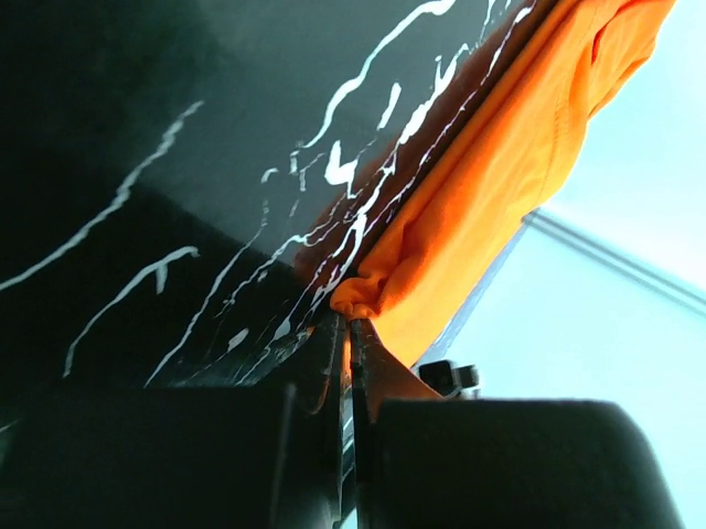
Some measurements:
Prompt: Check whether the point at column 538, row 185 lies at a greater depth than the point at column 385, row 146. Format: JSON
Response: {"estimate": true}

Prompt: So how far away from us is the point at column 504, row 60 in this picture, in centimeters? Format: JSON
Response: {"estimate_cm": 16.2}

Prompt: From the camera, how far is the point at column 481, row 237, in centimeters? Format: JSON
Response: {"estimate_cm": 25.7}

